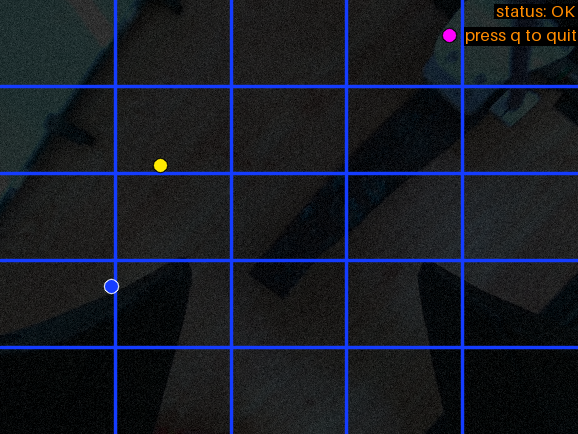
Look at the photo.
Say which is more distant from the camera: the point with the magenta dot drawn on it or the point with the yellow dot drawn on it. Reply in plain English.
I think the point with the yellow dot drawn on it.
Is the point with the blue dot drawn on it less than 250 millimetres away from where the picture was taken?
no
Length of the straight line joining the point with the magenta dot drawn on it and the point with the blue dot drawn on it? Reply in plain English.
Just about 327 millimetres.
